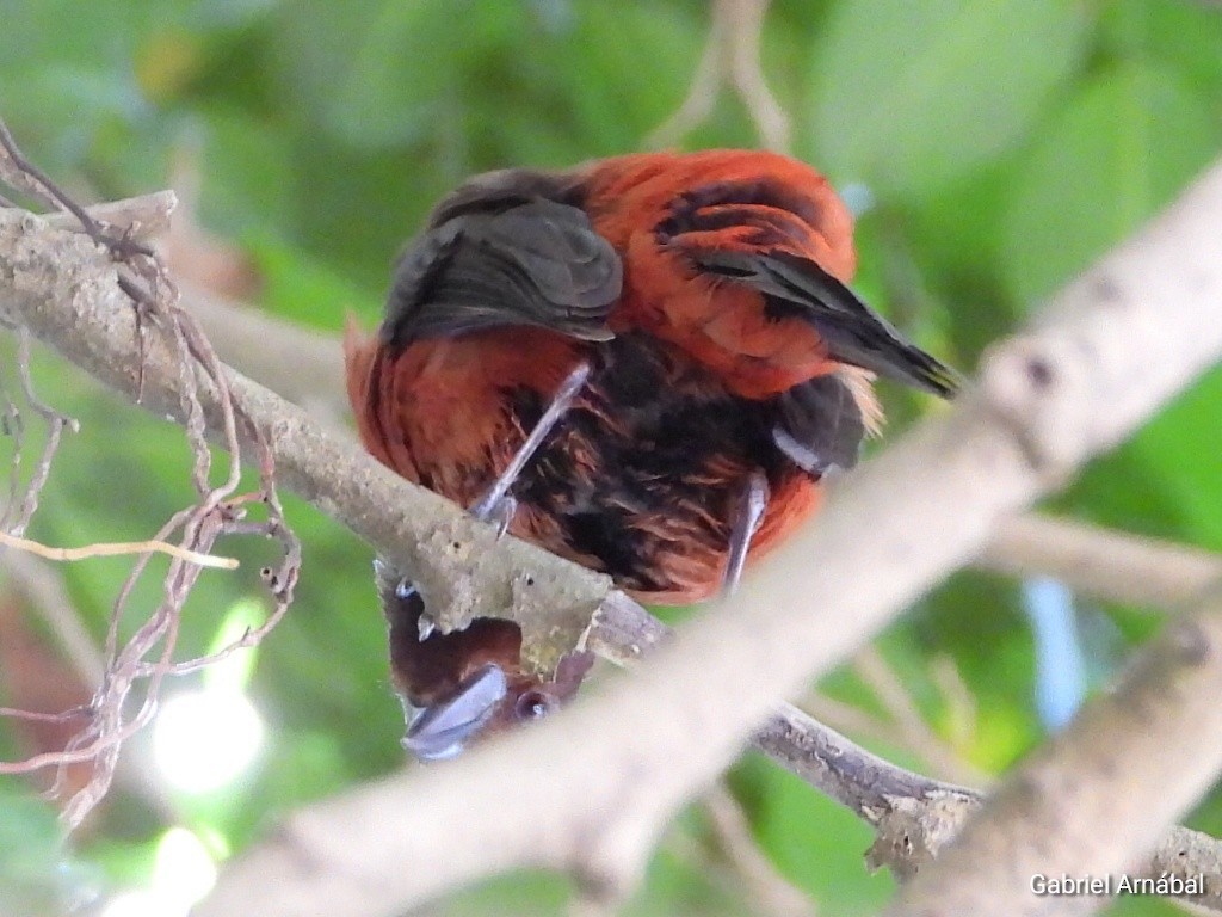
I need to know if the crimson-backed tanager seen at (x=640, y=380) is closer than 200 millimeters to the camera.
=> Nope.
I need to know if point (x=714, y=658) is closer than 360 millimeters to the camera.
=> Yep.
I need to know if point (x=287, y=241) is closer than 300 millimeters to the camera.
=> Nope.
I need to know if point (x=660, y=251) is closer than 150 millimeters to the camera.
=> Nope.
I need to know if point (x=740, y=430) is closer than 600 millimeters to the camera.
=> Yep.
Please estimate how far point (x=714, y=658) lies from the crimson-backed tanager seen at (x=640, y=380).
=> About 123 millimeters.
